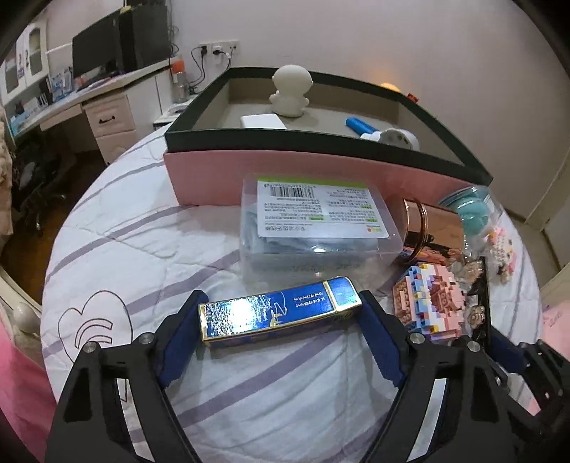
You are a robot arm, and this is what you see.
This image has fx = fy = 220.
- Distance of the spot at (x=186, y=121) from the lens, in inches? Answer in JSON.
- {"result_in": 5.3}
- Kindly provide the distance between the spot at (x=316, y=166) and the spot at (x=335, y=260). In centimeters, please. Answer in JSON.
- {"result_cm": 5.9}
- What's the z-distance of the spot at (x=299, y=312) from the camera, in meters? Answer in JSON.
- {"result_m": 0.097}
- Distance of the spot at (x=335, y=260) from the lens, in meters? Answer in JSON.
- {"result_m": 0.113}
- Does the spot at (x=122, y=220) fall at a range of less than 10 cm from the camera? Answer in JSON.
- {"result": false}
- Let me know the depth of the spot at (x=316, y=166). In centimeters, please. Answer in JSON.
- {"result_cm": 13.0}
